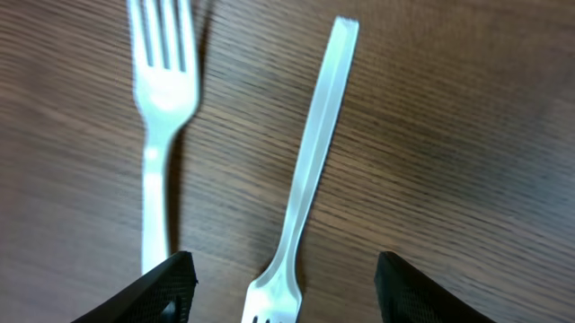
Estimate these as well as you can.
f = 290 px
Relative to the end effector, the white plastic fork at (166, 74) falls on the left.
The vertical component of the white plastic fork at (166, 74)'s offset from the gripper axis, in the wrist image, is 52 millimeters up.
Projected onto the approach axis, the distance from the fingertips to the white plastic fork at (166, 74) comes to 54 millimeters.
